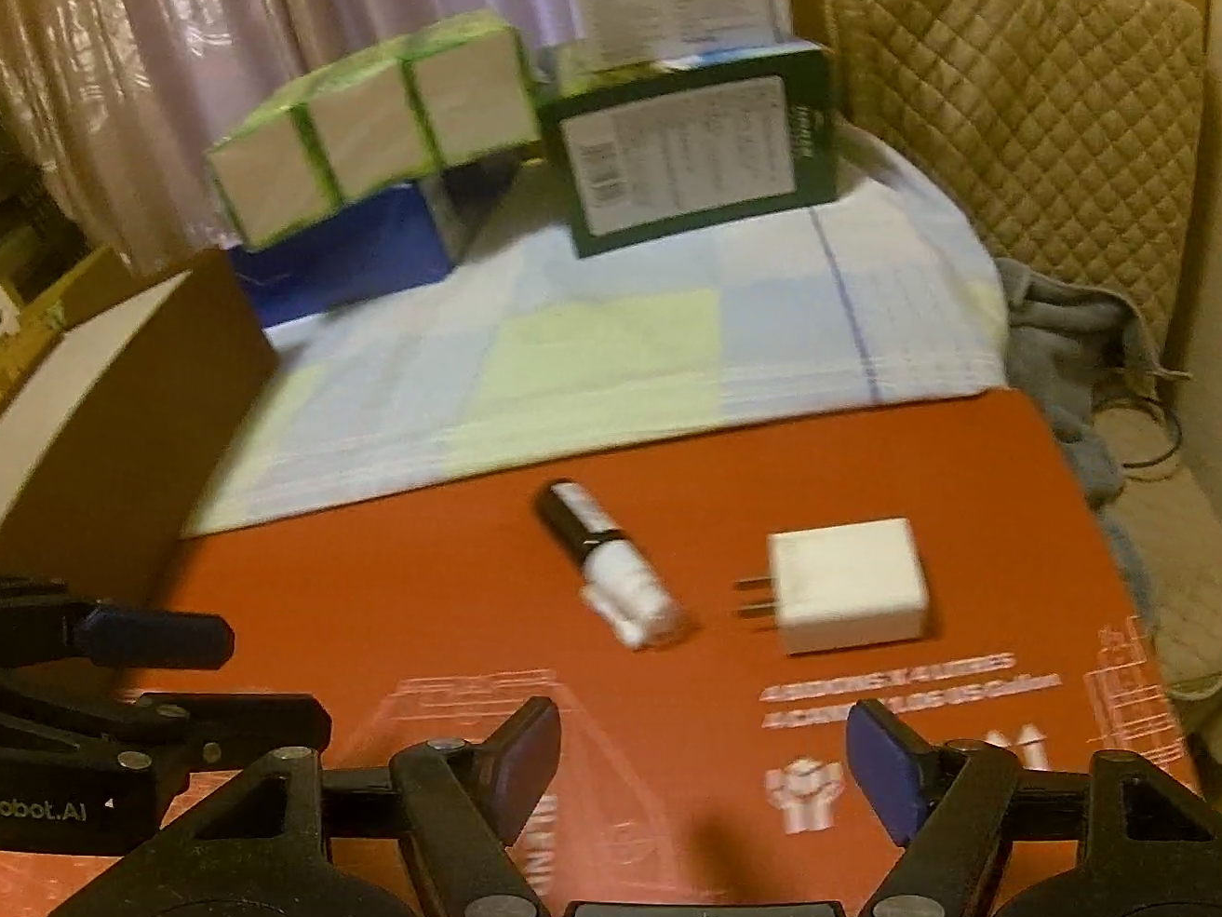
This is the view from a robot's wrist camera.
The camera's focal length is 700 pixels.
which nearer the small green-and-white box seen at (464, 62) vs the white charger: white charger
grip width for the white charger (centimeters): 5.3
